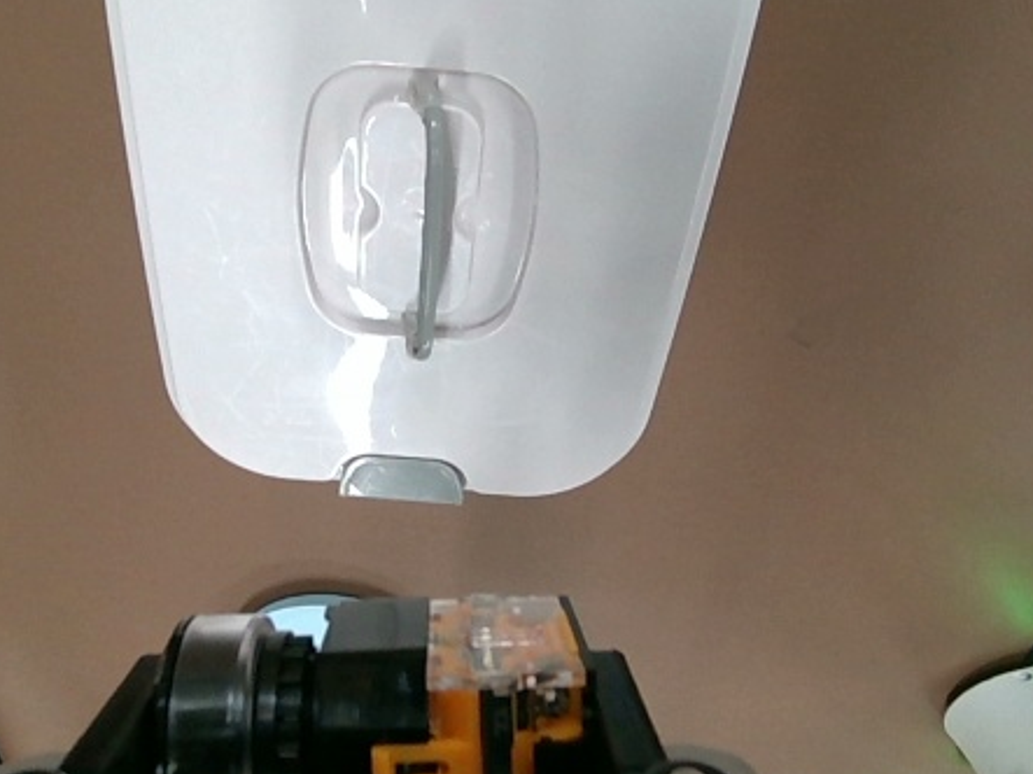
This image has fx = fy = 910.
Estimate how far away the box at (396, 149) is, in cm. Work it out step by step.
True size ≈ 23.8 cm
Opposite edges: (127, 149), (724, 149)
Apparent size = 724 - 127 = 597 px
Depth = focal length × true size / apparent size = 910 × 23.8 / 597 = 36.3 cm
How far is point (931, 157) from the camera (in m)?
0.512
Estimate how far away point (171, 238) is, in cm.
38.5
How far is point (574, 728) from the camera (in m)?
0.136
